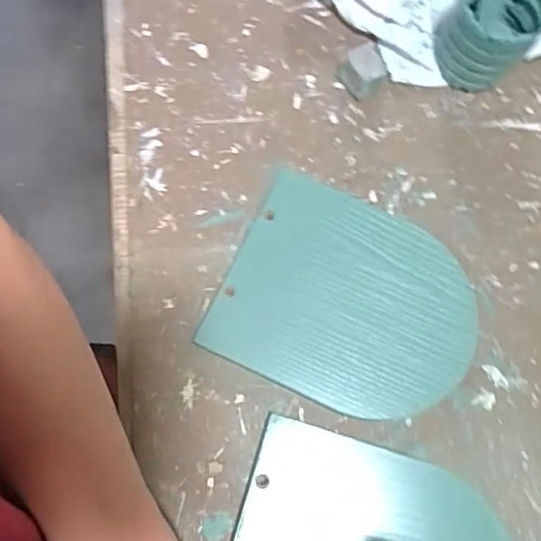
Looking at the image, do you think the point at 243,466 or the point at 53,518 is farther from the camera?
the point at 243,466

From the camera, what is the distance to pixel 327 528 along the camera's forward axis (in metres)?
0.336

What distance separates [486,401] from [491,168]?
0.181m

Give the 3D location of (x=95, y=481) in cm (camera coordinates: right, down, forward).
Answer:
(-8.5, 10.2, 26.2)

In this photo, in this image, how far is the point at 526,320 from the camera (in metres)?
0.394

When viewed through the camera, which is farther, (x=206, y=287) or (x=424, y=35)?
(x=424, y=35)

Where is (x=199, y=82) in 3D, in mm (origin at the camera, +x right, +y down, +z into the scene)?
(-58, -153, 443)

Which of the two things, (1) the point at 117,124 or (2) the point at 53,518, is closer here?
(2) the point at 53,518

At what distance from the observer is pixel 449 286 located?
386 mm

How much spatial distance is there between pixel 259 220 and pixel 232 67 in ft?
0.461

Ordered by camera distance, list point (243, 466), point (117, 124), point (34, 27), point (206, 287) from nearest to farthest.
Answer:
point (243, 466)
point (206, 287)
point (117, 124)
point (34, 27)

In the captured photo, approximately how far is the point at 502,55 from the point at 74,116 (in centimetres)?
139.2

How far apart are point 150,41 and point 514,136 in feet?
1.013

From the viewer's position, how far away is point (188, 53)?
1.482 ft

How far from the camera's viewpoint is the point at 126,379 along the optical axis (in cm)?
36.4

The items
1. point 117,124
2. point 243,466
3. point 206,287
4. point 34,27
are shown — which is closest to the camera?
point 243,466

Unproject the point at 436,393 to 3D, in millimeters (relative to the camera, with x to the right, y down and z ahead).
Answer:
(109, 81, 361)

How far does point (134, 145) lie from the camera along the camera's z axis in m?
0.422

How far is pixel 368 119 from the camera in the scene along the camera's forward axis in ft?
1.438

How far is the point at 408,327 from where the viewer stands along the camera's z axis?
376 millimetres

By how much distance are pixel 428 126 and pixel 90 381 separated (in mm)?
326

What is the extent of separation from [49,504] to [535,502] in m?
0.297

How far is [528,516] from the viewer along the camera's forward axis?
35.3cm
